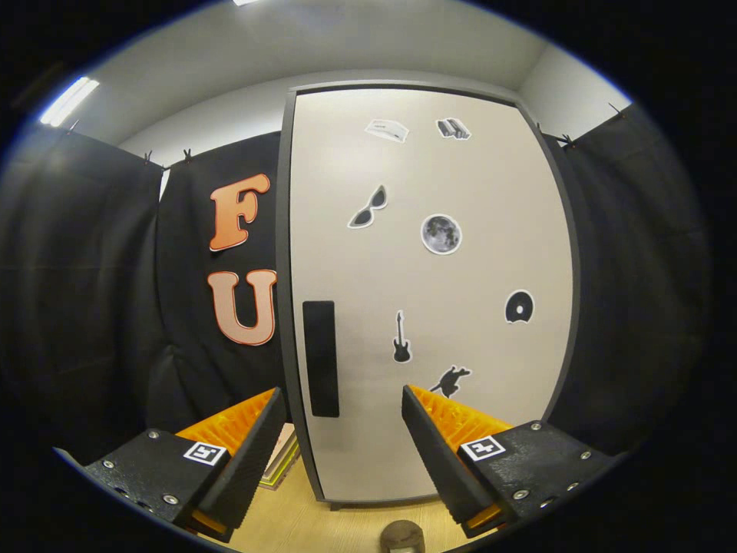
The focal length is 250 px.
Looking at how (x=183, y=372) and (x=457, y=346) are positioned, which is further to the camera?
(x=183, y=372)

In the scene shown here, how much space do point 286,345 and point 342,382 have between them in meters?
0.077

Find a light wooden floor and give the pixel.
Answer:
(302, 521)

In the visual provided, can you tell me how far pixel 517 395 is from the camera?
246 mm

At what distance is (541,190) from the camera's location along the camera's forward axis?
247 mm

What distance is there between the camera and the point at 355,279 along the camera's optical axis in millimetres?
253

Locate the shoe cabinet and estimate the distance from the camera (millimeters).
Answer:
(432, 292), 252 millimeters

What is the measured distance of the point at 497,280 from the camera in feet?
0.822

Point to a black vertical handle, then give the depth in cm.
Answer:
(320, 358), 25.1 cm

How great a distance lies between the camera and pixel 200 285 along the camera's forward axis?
0.812 meters

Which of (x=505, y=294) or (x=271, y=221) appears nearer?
(x=505, y=294)

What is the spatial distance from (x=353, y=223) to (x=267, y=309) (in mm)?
643

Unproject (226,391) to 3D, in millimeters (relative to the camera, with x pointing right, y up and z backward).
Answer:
(-552, -525, -786)

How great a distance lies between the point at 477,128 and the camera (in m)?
0.252

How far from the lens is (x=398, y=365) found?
0.252 meters

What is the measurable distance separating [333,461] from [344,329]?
22.8 cm

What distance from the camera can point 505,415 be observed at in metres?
0.248

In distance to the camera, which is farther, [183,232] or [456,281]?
[183,232]

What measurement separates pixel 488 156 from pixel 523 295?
0.193 meters

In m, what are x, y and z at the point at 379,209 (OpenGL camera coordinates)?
(0.013, 0.080, -0.254)
